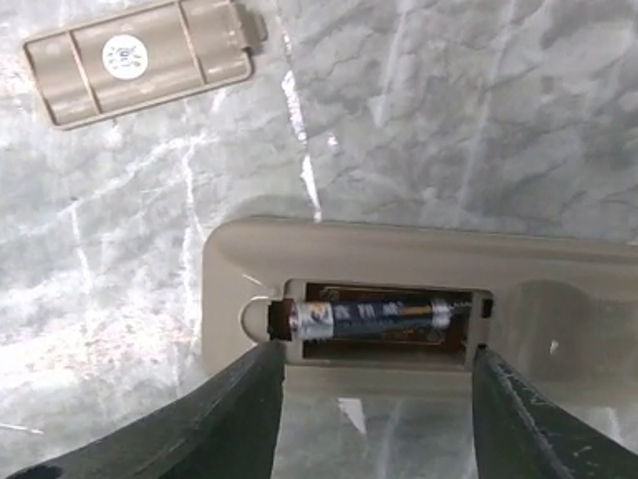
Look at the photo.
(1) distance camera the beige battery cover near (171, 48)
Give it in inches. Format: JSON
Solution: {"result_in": 7}
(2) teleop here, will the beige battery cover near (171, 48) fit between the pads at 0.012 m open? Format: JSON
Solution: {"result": false}
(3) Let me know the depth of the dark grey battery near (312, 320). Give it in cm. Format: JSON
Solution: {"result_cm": 17}
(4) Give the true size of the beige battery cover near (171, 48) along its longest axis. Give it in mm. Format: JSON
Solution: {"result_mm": 62}
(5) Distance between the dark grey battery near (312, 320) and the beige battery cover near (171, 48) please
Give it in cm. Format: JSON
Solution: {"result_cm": 8}
